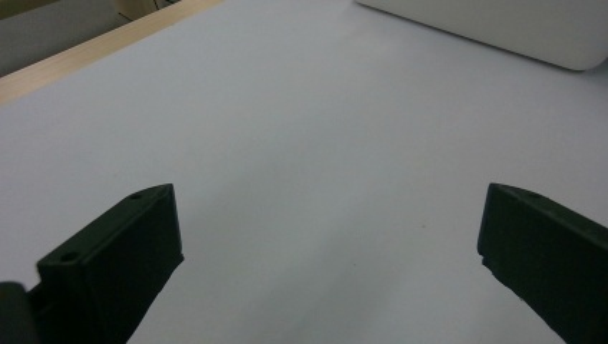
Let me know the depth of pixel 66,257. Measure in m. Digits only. 0.059
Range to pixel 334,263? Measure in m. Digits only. 0.187
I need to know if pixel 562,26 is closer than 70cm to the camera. yes
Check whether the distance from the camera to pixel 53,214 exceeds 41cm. no
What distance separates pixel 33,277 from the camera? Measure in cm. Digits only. 18.1
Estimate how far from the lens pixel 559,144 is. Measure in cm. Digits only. 24.0
